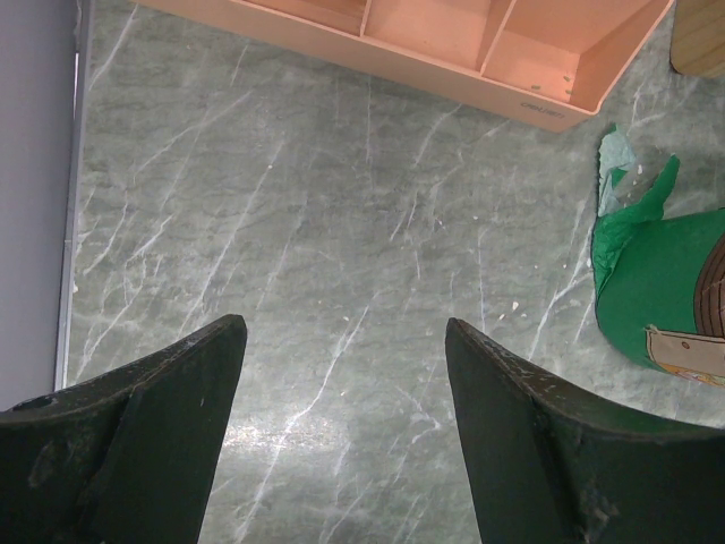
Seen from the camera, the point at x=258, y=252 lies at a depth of 12 in.
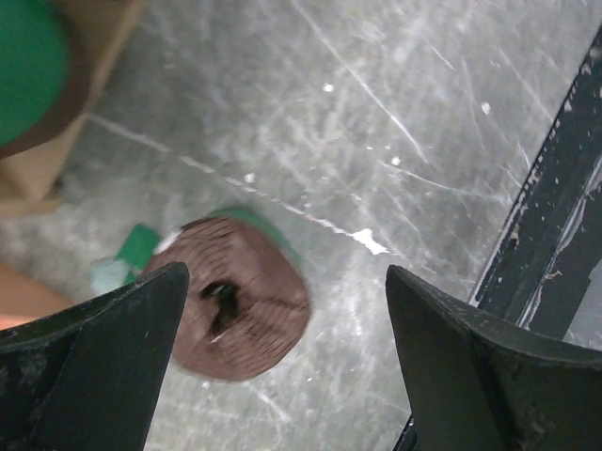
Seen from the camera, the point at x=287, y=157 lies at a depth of 14 in.
